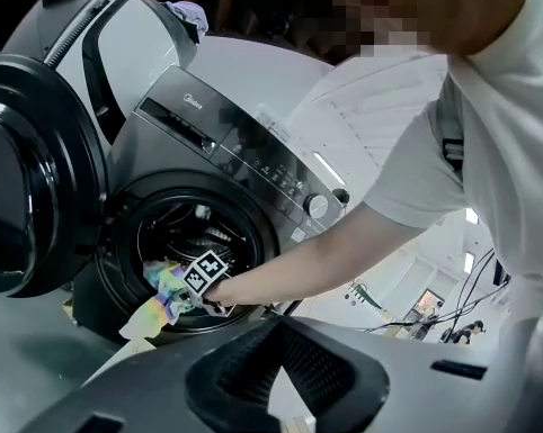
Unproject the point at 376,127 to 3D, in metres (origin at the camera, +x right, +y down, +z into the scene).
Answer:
(1.488, -1.299, 2.069)

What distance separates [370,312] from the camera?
2.527 meters

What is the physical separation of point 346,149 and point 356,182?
3.479 feet

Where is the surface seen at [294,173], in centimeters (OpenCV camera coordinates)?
(5.7, -10.7, 41.8)

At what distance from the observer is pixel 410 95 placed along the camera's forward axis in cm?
127.1

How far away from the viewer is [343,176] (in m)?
3.807

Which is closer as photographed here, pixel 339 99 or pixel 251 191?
pixel 251 191

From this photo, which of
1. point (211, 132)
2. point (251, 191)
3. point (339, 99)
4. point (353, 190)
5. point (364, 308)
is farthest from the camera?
point (353, 190)

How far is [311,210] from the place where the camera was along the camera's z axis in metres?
0.452

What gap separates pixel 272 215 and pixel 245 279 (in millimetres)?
171

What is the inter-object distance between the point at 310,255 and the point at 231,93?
5.797 ft

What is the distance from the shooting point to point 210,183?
1.197ft

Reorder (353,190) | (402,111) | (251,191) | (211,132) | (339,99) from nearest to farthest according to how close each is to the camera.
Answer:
(211,132), (251,191), (402,111), (339,99), (353,190)

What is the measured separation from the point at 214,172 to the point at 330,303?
2.792 m

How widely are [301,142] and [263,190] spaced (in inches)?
148.87

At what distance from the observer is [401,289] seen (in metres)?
2.887

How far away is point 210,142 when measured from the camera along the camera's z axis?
1.104 ft

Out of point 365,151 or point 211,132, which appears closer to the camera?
point 211,132

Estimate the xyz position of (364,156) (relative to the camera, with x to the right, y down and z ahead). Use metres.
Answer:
(1.614, -1.068, 2.694)

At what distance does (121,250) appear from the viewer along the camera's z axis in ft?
1.113

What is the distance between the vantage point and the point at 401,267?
120.27 inches

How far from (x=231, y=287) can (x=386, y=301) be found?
13.180 ft

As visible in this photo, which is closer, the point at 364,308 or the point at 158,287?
the point at 158,287
